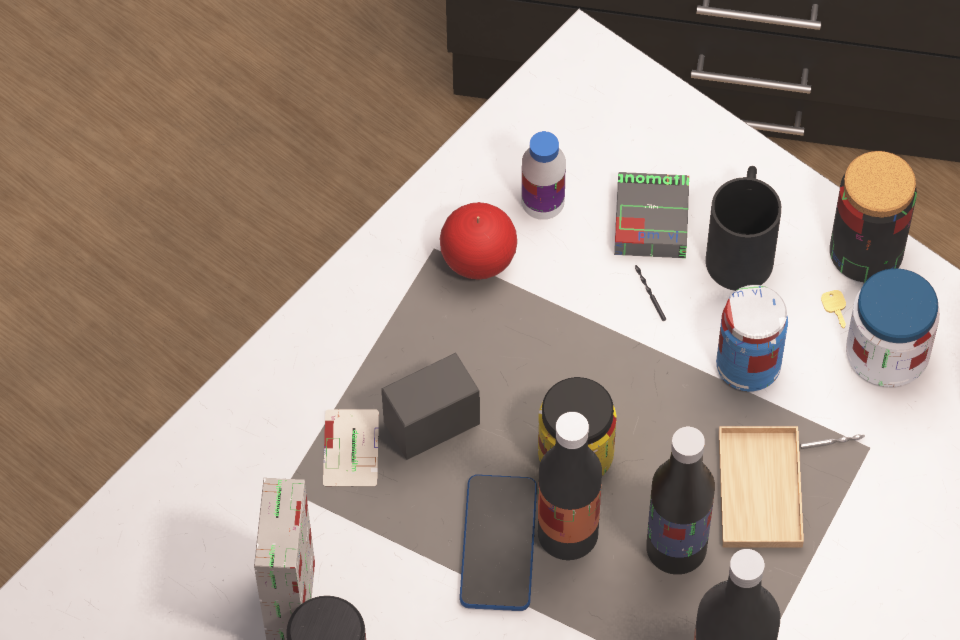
Query: Tell me how far into the scene the spot at pixel (x=795, y=150) sits, measured from the camera.
(A) 4.45 m
(B) 18.23 m
(C) 9.00 m
Result: (A) 4.45 m
Query: How far off is the box near (x=652, y=215) from whoever took this picture?
(A) 3.27 m
(B) 6.26 m
Result: (A) 3.27 m
Query: Which is the closer of the two, the card near (x=350, y=448) or the spot at pixel (x=44, y=494)?
(A) the spot at pixel (x=44, y=494)
(B) the card near (x=350, y=448)
Result: (B) the card near (x=350, y=448)
Query: Please give distance of the spot at pixel (x=795, y=150) from the jar near (x=752, y=338).
(A) 0.95 m
(B) 1.38 m
Result: (B) 1.38 m
Query: How far is the box near (x=652, y=215) from the card near (x=350, y=448)?
(A) 0.40 m
(B) 0.14 m
(C) 0.24 m
Result: (A) 0.40 m
